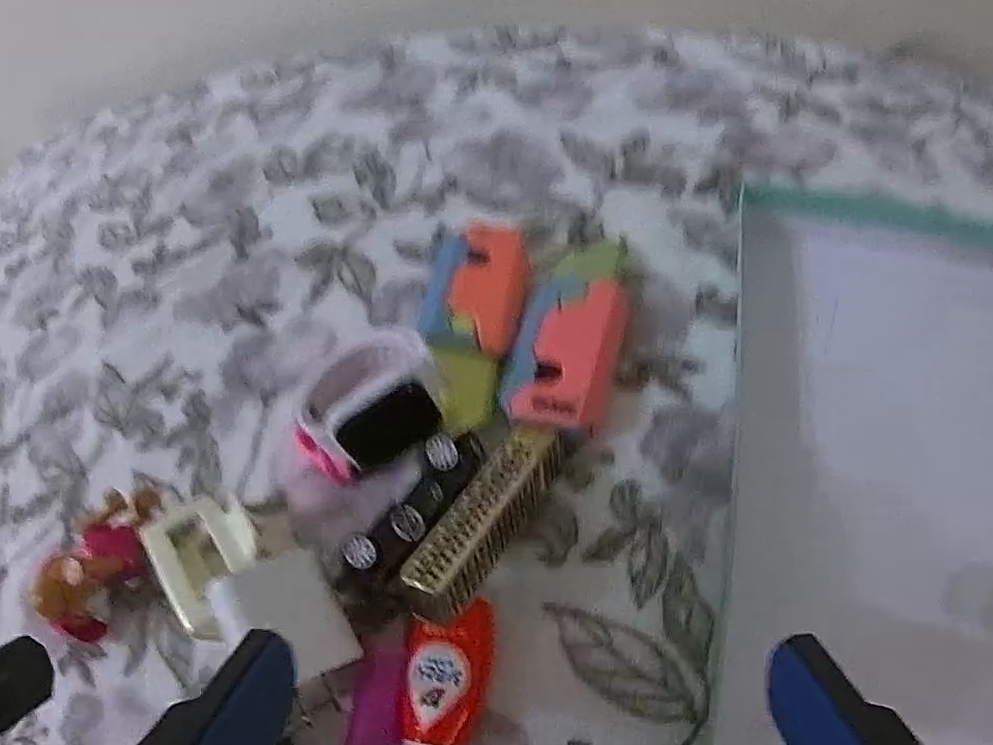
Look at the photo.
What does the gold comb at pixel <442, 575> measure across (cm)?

2.2cm

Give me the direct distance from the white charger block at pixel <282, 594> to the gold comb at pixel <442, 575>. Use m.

0.056m

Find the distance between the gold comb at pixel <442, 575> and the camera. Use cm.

18.4cm

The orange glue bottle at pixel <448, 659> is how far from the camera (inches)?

7.6in

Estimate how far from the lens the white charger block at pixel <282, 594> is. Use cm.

19.3cm

